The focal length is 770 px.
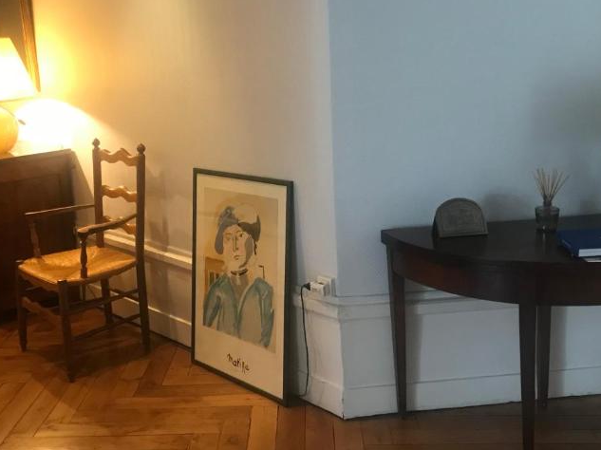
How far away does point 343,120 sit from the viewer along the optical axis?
2.46 meters

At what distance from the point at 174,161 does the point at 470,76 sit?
51.2 inches

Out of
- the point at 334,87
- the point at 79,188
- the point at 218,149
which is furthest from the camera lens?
the point at 79,188

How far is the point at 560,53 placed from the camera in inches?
98.5

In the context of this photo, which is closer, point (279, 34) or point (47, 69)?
point (279, 34)

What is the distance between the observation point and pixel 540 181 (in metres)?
2.53

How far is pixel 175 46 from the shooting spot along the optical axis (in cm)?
302

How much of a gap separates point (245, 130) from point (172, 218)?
66 cm

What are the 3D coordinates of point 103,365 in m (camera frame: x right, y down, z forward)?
(-0.83, 0.59, 3.19)

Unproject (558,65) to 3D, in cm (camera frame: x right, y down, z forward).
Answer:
(83, -51, 251)

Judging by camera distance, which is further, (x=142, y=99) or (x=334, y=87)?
(x=142, y=99)

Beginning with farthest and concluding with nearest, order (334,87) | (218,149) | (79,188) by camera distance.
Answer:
(79,188), (218,149), (334,87)

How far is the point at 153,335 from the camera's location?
350 cm

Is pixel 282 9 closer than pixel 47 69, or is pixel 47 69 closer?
pixel 282 9

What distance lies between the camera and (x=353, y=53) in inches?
95.0

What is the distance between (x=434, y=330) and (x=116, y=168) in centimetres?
167

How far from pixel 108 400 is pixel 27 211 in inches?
47.7

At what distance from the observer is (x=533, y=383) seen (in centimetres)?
228

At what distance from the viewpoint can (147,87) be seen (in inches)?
126

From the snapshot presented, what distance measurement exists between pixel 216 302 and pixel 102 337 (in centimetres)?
76

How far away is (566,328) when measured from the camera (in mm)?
2736

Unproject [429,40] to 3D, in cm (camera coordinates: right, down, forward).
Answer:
(41, -59, 244)

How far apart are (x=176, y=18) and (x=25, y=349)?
1.60 m
